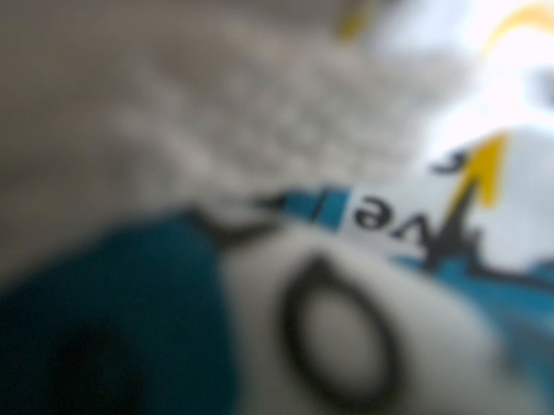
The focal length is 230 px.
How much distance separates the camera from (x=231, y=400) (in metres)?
0.06

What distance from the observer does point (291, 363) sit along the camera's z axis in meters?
0.07

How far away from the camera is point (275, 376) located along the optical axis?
0.217ft

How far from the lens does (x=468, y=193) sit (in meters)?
0.06

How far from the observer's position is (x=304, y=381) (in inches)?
2.48

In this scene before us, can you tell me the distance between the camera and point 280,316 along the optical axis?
0.06 meters
